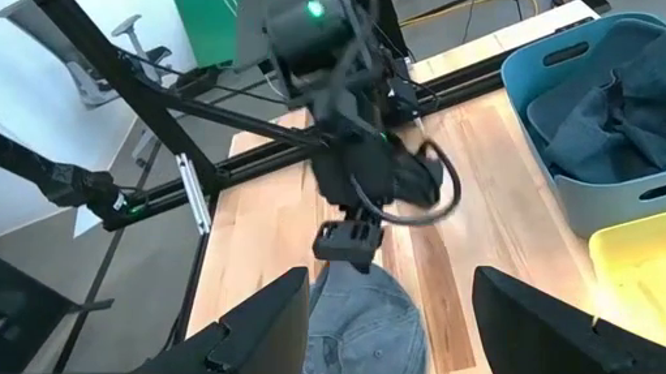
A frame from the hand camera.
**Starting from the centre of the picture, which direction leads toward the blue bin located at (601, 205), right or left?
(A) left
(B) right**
(B) right

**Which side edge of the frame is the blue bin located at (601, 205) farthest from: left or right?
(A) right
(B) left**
(B) left

